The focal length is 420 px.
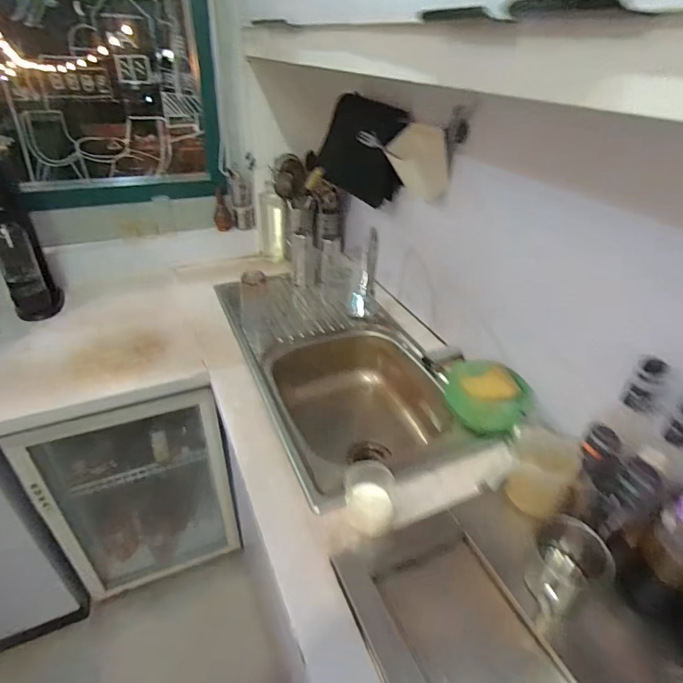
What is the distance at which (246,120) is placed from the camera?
1.295 m

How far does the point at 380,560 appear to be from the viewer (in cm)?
67.6

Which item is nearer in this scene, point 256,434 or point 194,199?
point 256,434

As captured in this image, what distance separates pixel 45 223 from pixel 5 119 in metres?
0.303

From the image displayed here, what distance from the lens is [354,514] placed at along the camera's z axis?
0.674 metres

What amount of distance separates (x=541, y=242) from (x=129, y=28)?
123.9 centimetres

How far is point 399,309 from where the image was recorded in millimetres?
1238

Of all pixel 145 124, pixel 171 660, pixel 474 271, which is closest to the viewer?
pixel 474 271

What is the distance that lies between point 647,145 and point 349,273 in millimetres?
780

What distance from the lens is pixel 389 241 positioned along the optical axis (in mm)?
1218

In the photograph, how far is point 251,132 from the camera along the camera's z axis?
1314 mm

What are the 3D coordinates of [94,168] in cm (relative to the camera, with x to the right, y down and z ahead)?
(-74.1, -51.7, 125.9)

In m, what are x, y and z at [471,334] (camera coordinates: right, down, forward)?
(0.311, -0.016, 1.017)

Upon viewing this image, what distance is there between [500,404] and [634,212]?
411 mm

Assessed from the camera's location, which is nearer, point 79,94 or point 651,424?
point 651,424

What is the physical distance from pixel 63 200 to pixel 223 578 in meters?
1.351

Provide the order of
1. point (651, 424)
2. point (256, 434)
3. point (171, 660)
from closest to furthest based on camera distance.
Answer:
1. point (651, 424)
2. point (256, 434)
3. point (171, 660)

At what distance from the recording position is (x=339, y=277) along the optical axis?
1.297 meters

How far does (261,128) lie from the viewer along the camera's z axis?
4.307 ft

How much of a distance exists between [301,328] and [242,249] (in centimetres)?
51.9

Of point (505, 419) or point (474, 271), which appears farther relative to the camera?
point (474, 271)

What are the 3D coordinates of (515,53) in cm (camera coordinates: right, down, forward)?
(16.5, -27.4, 40.1)

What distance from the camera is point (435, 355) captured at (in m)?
1.058
